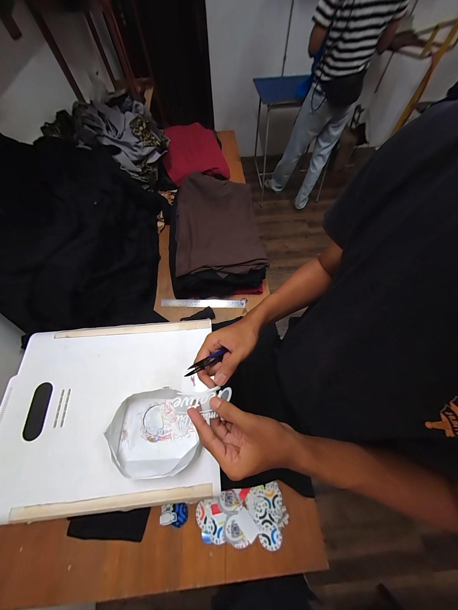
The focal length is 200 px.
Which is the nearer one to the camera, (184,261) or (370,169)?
(370,169)

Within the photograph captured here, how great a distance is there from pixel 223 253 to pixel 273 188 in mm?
1809

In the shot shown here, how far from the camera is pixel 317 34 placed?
3.901 ft

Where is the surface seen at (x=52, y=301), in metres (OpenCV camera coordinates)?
(-0.486, -0.010, 0.556)

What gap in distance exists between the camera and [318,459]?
0.847 feet

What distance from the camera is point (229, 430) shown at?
0.995 feet

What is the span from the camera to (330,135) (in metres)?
1.595

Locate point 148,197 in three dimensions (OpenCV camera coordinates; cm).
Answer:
(-37.4, -50.0, 93.8)

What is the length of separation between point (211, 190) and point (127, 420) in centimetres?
89.3

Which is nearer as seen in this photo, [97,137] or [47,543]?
[47,543]

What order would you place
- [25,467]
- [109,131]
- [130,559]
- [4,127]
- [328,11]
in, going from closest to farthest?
[25,467], [130,559], [4,127], [109,131], [328,11]

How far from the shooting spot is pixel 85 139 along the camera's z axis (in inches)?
33.50

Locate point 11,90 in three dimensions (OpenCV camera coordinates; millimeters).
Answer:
(-812, -802, 755)

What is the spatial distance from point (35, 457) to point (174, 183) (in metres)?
1.143

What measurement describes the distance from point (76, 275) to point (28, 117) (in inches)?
32.78

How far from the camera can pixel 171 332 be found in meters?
0.569

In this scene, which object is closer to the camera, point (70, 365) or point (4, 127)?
point (70, 365)

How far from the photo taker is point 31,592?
46.3 cm

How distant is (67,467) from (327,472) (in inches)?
20.68

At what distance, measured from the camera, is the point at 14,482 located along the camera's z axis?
421 mm

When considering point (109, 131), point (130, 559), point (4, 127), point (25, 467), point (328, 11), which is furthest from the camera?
point (328, 11)

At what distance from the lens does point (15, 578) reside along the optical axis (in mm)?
477

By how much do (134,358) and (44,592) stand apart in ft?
1.791
